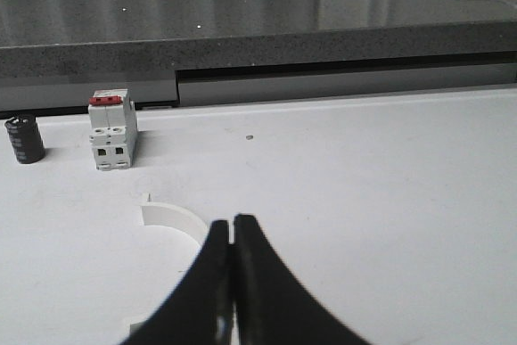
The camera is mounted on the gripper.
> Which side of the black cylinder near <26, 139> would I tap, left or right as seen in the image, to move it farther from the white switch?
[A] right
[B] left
[A] right
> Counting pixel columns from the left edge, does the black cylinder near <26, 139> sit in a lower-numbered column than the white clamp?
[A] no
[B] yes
[B] yes
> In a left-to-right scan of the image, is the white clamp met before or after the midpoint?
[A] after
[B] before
[B] before
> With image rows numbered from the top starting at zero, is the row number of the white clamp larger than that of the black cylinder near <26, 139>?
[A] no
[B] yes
[B] yes
